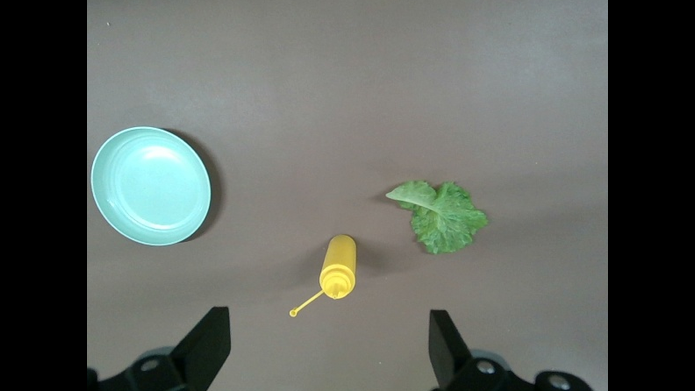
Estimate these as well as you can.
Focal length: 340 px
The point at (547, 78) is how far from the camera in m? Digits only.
0.514
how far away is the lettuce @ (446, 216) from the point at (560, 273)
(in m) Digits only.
0.234
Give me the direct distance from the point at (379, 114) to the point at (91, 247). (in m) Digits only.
0.563
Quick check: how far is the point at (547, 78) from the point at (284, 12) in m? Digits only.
0.417
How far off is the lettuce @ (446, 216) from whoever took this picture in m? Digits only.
0.548
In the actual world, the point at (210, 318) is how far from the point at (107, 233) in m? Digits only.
0.599
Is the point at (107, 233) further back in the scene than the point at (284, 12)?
yes
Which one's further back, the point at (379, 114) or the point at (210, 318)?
point at (379, 114)
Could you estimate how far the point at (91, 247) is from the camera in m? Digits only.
0.615
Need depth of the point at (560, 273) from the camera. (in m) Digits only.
0.576
